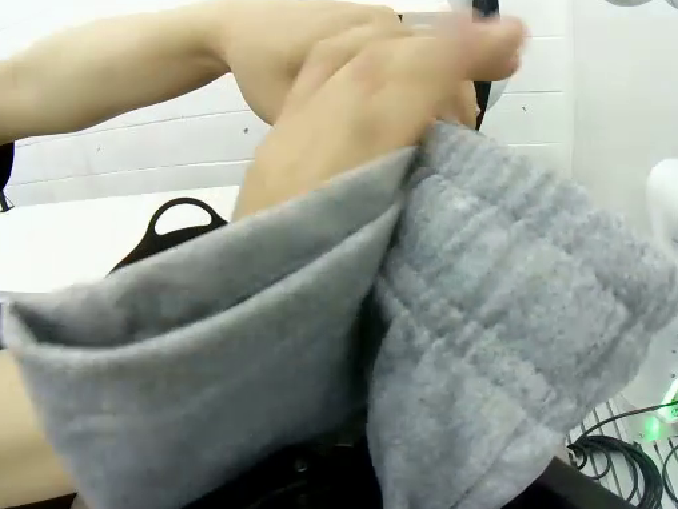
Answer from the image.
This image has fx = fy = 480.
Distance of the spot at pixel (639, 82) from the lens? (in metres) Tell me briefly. Looks like 1.54 m.
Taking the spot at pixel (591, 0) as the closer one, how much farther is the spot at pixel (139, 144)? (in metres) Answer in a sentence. It's 0.46 m farther away.
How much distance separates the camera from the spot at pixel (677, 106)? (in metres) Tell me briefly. Depth: 1.55 m.
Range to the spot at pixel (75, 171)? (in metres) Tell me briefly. Close to 1.98 m.
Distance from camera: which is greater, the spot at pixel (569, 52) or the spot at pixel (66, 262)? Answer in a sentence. The more distant is the spot at pixel (569, 52).
